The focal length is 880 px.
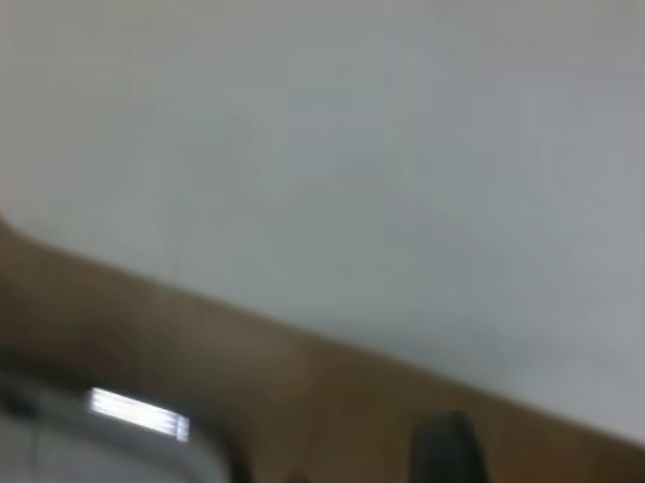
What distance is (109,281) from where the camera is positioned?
39.8 cm

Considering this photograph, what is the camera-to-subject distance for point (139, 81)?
0.40 metres

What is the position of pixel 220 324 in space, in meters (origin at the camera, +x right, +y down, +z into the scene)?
(-0.047, 0.038, 0.400)

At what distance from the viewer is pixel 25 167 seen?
39.7cm

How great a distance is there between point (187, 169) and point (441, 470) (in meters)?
0.31

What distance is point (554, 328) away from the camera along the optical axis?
0.41 m

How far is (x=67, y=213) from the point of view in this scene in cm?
39.7

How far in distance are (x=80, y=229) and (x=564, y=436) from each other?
9.46 inches

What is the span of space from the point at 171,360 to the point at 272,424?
0.179 feet

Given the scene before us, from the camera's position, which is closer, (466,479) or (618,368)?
(466,479)

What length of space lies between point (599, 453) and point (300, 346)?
0.14m

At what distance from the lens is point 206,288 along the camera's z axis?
0.40 meters

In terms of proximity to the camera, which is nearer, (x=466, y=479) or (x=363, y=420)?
(x=466, y=479)

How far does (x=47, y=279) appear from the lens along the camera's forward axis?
0.40m

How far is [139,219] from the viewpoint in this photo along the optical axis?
1.310 feet

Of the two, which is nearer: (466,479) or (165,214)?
(466,479)

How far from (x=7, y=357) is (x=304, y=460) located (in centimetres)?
14.2

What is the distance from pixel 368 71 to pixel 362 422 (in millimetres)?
162

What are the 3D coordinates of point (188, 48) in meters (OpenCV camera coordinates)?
(-0.061, -0.089, 0.404)

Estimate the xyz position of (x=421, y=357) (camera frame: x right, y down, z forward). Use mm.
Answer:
(45, 53, 405)

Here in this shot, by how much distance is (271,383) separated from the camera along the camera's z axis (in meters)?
0.40
